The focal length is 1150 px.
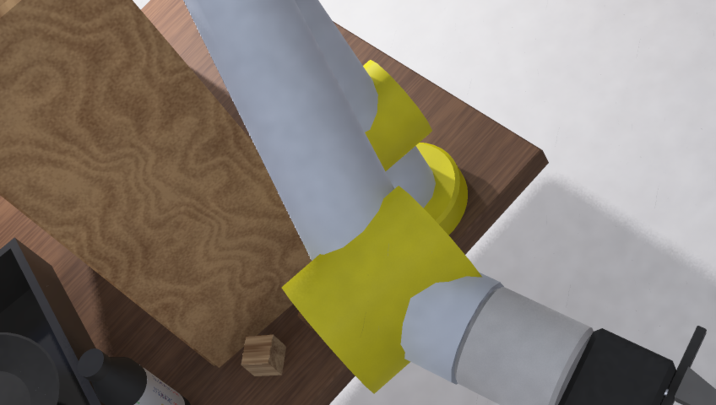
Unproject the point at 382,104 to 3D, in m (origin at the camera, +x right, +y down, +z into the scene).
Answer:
(0.023, -0.094, 1.094)

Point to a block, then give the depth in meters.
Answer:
(263, 355), 1.195 meters

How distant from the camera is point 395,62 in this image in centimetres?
137.5

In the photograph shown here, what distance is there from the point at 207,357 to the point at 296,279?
1.655 ft

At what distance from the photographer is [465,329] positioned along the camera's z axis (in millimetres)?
712

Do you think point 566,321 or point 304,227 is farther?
point 304,227

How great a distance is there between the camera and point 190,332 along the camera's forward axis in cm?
118.9

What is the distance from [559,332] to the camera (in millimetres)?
703

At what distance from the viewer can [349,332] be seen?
0.72m

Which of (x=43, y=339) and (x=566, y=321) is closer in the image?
(x=566, y=321)

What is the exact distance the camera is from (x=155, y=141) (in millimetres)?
1014

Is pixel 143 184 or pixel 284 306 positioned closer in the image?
pixel 143 184

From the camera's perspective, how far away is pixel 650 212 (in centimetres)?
186.6

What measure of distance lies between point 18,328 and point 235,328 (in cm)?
32.8

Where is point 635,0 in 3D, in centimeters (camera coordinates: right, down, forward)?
(50.7, -36.9, 209.7)

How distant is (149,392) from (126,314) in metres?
0.20

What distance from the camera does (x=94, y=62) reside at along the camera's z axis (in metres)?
0.93

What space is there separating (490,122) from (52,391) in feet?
1.87
